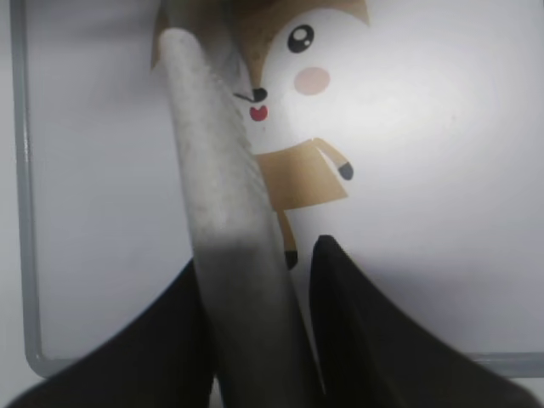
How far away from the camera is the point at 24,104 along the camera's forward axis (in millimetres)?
195

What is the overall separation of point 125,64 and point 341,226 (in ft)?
0.375

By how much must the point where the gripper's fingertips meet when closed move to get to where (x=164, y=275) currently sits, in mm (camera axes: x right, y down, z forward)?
(-44, 11, 51)

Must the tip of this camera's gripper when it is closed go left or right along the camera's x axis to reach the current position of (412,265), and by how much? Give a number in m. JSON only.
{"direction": "right", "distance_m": 0.051}

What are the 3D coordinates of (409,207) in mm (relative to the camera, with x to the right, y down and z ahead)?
(48, 7, 149)

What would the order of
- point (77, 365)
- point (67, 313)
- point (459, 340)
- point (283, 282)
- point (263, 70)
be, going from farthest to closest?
point (67, 313), point (263, 70), point (459, 340), point (283, 282), point (77, 365)

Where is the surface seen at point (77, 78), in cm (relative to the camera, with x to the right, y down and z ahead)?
(-8.7, -4.8, 18.6)

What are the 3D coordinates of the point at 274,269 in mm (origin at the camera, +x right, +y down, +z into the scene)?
(0, 18, 93)

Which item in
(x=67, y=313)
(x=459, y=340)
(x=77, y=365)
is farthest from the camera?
(x=67, y=313)

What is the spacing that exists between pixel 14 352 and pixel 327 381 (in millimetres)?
167

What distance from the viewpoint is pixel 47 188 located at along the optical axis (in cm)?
18.9

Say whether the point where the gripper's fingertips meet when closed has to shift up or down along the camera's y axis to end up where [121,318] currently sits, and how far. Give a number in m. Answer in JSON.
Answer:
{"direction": "down", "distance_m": 0.030}

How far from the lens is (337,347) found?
0.088m

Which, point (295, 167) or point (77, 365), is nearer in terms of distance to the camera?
point (77, 365)

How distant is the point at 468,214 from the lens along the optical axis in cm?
14.4

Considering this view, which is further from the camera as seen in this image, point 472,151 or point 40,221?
point 40,221

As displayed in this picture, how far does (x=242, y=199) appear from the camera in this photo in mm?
96

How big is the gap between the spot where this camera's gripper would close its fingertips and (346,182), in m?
0.052

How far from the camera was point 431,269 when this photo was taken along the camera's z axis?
5.77 inches

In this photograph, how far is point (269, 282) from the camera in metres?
0.091

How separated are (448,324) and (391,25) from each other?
108 millimetres

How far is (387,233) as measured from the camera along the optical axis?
15.1 cm

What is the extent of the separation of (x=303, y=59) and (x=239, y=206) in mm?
87

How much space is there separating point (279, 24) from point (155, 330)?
0.127 meters

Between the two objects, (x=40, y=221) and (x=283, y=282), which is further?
(x=40, y=221)

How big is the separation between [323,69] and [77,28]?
4.45 inches

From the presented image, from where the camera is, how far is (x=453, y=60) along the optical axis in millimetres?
147
